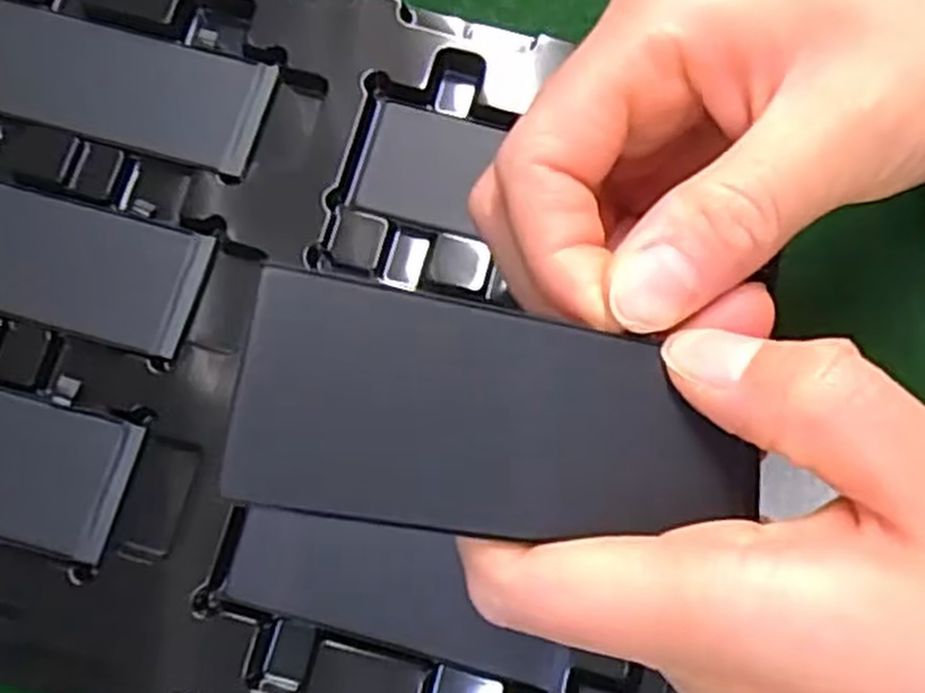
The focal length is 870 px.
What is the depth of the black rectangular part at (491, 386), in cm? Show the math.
Opposite edges: (238, 380), (758, 477)
Physical span ≈ 8.9 cm
Span in pixels = √((758 - 238)² + (477 - 380)²) = 529 px
Depth = focal length · physical span / span in pixels = 870 · 8.9 / 529 = 14.6 cm
